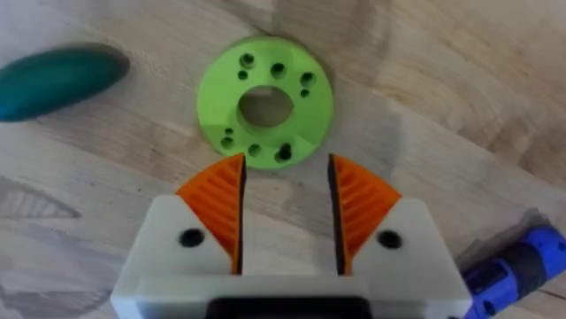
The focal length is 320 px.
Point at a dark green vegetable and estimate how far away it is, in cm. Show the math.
Pixel: (57, 80)
Opposite edges: (52, 50), (68, 105)
Span in the image = √((68 - 52)² + (105 - 50)²) = 57 px
Actual span ≈ 3.2 cm
Distance = focal length · actual span / span in the image = 320 · 3.2 / 57 = 18.0 cm
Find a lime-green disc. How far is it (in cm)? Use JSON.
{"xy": [212, 97], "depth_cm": 20.4}
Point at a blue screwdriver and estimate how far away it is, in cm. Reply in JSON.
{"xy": [518, 265], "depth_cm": 28.4}
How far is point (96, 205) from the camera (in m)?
0.267
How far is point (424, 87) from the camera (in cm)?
22.7
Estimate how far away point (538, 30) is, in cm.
21.0
